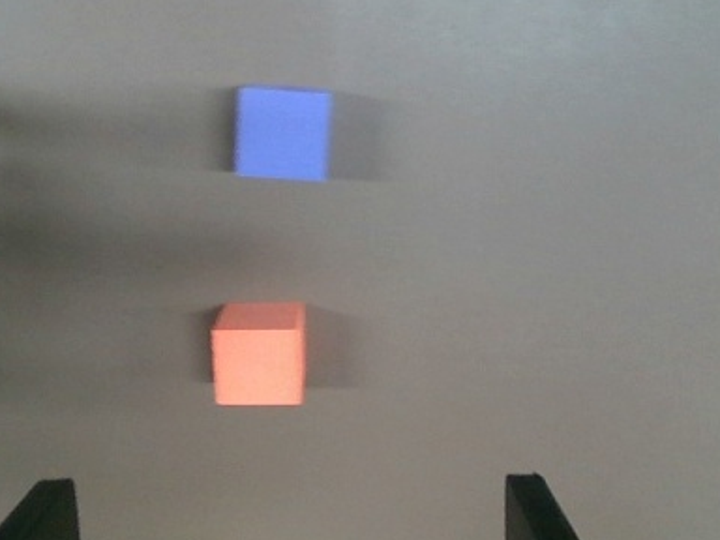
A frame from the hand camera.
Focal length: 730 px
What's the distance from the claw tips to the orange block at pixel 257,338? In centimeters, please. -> 36.7 centimeters
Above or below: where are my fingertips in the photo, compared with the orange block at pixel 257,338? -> Below
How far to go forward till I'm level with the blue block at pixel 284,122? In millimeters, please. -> 333 millimeters
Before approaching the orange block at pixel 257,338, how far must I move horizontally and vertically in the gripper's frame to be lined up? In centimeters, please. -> Left: 4.6 centimeters and down: 6.5 centimeters
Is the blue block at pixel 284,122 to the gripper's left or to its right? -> Left
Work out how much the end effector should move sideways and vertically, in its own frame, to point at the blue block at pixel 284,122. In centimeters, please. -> Left: 2.4 centimeters and up: 8.9 centimeters
